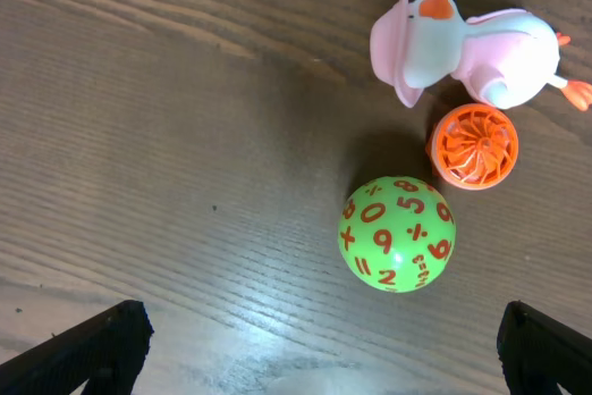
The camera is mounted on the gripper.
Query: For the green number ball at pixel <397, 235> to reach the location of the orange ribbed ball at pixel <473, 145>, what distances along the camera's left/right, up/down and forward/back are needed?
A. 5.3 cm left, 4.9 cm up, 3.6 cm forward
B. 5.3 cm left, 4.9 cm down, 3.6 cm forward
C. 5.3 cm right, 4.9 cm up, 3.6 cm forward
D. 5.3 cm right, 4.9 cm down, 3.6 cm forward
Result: C
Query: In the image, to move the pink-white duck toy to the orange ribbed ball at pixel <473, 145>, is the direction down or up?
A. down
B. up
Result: A
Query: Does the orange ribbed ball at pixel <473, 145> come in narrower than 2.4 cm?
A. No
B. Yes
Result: A
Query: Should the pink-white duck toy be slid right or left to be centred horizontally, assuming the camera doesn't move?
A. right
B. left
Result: B
